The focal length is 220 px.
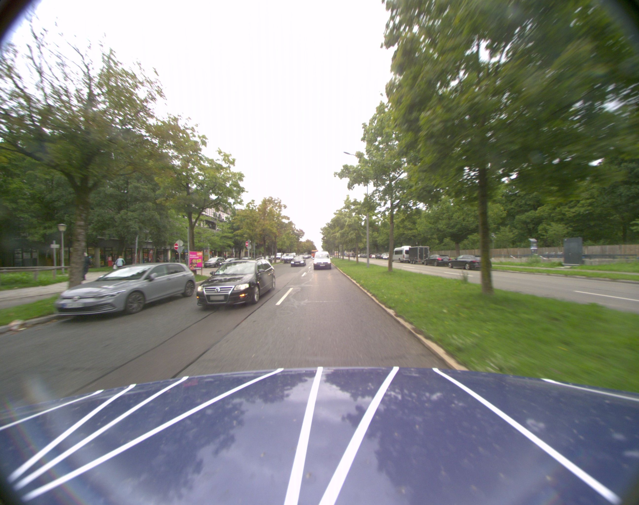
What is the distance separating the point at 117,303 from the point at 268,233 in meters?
25.9

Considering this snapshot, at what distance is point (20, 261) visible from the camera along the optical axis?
3311 centimetres

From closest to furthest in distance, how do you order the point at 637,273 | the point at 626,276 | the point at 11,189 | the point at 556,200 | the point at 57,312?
the point at 556,200, the point at 57,312, the point at 626,276, the point at 637,273, the point at 11,189

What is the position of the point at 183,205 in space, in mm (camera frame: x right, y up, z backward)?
(-8521, 3086, -13878)

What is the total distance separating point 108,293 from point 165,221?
25.2 m

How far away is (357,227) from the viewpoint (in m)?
23.2

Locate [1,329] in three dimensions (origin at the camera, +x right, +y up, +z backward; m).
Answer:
(-7.69, -1.79, -5.41)

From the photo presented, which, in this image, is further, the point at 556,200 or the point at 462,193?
the point at 462,193

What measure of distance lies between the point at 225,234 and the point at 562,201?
56.3 meters

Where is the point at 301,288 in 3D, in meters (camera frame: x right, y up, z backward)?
(-0.91, -1.64, -10.92)

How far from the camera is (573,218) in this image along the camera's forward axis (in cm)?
3162

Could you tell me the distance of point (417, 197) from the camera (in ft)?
22.5

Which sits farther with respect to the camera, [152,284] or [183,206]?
[183,206]

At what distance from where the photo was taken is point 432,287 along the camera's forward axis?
28.7 ft

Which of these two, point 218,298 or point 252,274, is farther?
point 252,274

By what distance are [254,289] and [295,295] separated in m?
2.30

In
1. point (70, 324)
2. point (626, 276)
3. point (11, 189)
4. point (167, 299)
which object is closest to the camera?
point (70, 324)

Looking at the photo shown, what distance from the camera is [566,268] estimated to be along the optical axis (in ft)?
55.5

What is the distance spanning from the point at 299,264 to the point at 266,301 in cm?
2157

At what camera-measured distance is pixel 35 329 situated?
19.0 ft

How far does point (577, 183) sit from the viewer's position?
426 cm

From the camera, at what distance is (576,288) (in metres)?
9.53

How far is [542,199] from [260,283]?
825 centimetres
